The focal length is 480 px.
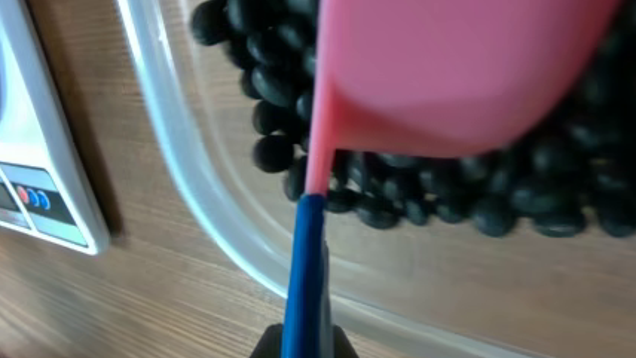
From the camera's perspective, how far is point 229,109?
19.5 centimetres

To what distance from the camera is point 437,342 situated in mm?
185

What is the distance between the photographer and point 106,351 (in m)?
0.39

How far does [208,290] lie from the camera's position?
0.26 metres

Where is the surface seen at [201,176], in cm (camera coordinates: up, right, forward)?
(0.1, -5.4, 22.0)

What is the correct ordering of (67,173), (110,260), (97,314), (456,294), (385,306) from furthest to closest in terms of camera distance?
(97,314), (110,260), (67,173), (385,306), (456,294)

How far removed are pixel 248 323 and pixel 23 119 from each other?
0.16 m

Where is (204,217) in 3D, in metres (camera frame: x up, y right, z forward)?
(-0.019, -0.055, 0.232)

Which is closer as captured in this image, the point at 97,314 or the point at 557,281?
the point at 557,281

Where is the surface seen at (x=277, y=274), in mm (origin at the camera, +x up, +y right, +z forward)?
(-43, -19, 221)

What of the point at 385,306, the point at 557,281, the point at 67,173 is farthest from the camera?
the point at 67,173

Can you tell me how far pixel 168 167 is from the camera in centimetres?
23.5

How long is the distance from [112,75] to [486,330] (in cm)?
19.9

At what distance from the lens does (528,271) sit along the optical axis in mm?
152

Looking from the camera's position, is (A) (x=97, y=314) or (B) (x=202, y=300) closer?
(B) (x=202, y=300)

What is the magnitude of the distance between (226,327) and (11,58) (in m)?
0.18

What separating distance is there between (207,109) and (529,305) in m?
0.14

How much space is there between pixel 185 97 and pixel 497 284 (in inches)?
5.63

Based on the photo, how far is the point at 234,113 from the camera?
0.640 feet

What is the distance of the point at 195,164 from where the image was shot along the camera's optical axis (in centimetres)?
21.8

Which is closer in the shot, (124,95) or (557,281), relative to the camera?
(557,281)

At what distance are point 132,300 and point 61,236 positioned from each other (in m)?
0.06

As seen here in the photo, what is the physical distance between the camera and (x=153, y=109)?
0.721 ft
